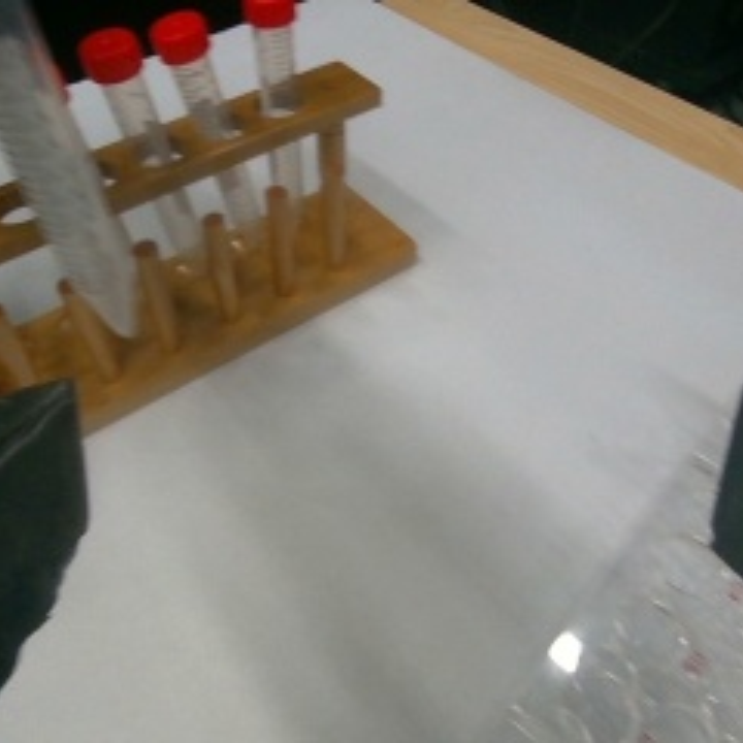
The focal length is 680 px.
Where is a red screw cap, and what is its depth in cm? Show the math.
Position in the image: (178, 32)
Endpoints: (152, 45), (206, 31)
Size in the image = sqrt((206 - 152)**2 + (45 - 31)**2) = 56 px
Real size ~ 2.1 cm
Distance from the camera = focal length * real size / size in the image = 680 * 2.1 / 56 = 25.5 cm
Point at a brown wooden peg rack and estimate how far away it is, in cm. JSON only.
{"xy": [224, 295], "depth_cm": 30.0}
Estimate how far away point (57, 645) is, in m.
0.24
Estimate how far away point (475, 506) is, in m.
0.27
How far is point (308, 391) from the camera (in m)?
0.31
